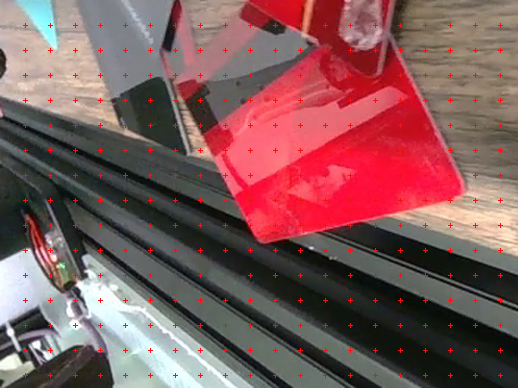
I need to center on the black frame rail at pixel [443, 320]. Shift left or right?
right
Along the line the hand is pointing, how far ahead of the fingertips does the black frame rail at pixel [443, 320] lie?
0.050 m
